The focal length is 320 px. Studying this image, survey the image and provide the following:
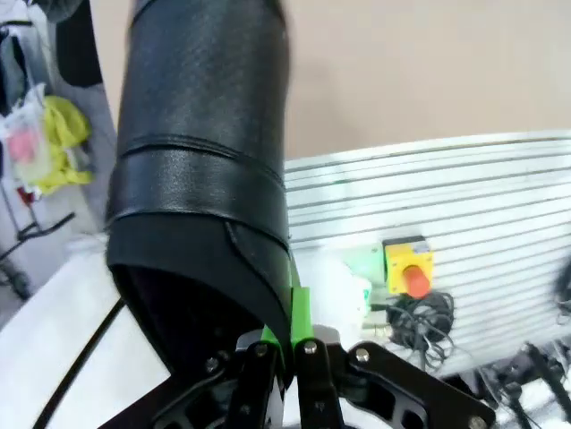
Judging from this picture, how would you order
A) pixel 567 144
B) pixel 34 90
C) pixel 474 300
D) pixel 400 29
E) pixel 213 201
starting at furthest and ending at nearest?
1. pixel 34 90
2. pixel 474 300
3. pixel 567 144
4. pixel 400 29
5. pixel 213 201

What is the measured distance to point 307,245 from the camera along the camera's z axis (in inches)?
21.70

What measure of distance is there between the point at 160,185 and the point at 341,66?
269mm

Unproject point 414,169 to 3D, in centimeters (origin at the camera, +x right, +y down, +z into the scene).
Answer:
(20.5, -7.1, 48.6)

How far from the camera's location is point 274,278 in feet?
0.372

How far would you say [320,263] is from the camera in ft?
1.759

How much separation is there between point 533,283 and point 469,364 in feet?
0.856

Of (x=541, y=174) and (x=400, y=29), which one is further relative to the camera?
(x=541, y=174)

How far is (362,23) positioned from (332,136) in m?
0.125

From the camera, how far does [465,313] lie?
1.959ft

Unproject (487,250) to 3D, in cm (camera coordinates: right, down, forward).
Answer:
(38.3, 6.7, 53.4)

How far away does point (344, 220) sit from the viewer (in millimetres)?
529

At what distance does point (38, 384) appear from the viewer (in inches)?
24.34

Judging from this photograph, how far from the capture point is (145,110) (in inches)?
4.17

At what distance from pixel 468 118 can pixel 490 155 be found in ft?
0.660

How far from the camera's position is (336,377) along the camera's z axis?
0.322ft

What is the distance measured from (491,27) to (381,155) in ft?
0.845

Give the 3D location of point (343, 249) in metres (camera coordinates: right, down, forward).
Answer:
(0.098, 0.059, 0.548)

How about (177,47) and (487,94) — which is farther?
(487,94)

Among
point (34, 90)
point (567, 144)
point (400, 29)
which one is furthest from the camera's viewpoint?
point (34, 90)

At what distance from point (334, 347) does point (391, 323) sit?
530 millimetres

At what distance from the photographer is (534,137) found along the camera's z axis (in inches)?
17.33

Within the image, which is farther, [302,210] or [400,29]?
[302,210]
